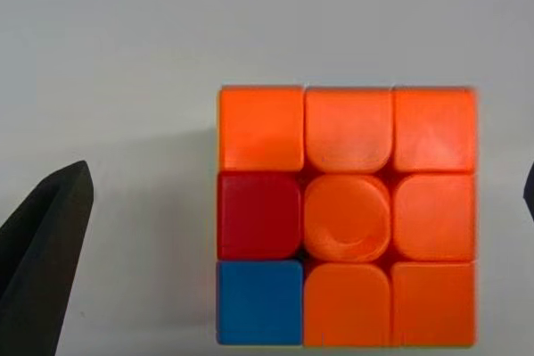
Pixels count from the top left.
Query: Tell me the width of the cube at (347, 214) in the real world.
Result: 4.8 centimeters, roughly.
